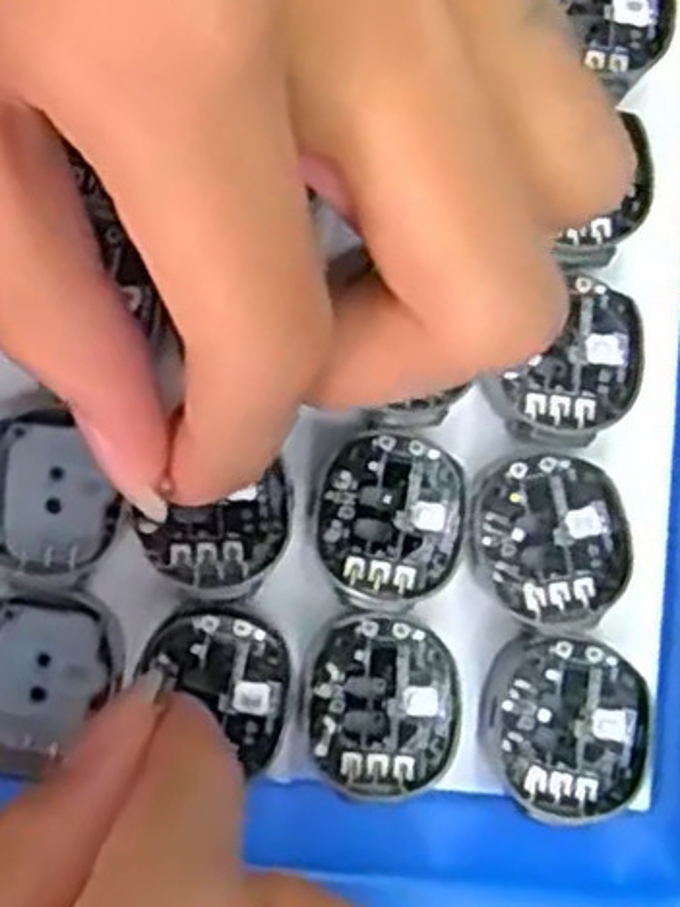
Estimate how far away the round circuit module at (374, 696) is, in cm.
19.5
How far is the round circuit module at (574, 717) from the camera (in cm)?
19.6
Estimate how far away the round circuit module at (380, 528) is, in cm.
20.0
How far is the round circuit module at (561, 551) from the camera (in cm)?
20.1
